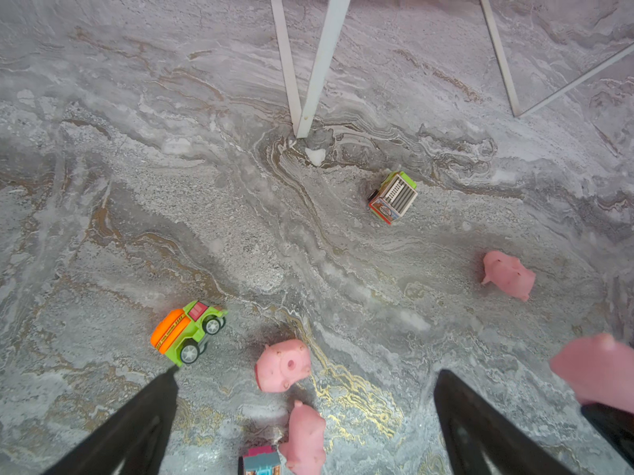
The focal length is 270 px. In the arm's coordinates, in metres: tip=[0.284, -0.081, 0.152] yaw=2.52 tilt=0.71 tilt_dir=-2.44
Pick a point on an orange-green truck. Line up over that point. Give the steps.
Orange-green truck: pixel (188, 333)
Going straight down, the gripper lands at: (271, 331)
Error right in the picture ~ -0.063 m
Error up in the picture ~ 0.003 m
Picture right, in the arm's axes = (cos(yaw), sin(yaw)) = (cos(2.52), sin(2.52)) = (-0.813, 0.582)
Picture up, in the arm's axes = (-sin(yaw), cos(yaw)) = (-0.582, -0.813)
Move = error right * picture right + error up * picture up = -0.063 * (-0.813, 0.582) + 0.003 * (-0.582, -0.813) = (0.049, -0.039) m
New position = tip + move = (0.284, -0.081) + (0.049, -0.039) = (0.333, -0.120) m
Distance to move = sqrt(0.049**2 + (-0.039)**2) = 0.063 m
Already lined up (within 0.02 m)? 0.063 >= 0.02, so no
